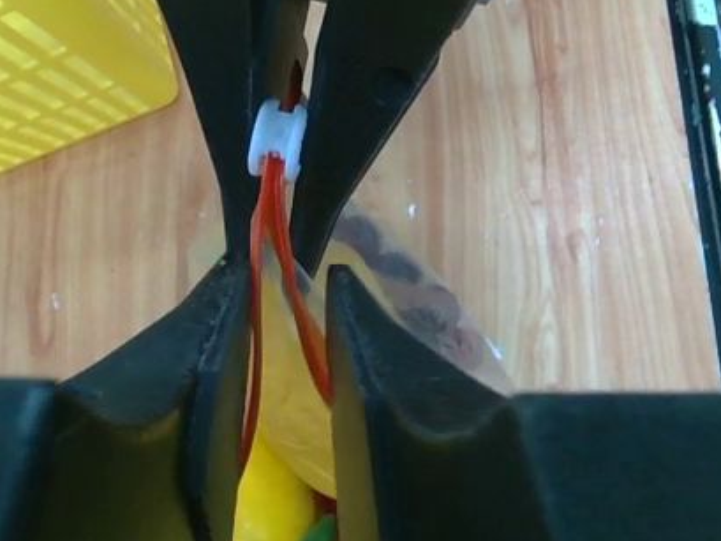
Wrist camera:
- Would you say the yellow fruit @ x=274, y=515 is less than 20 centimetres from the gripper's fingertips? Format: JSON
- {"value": true}
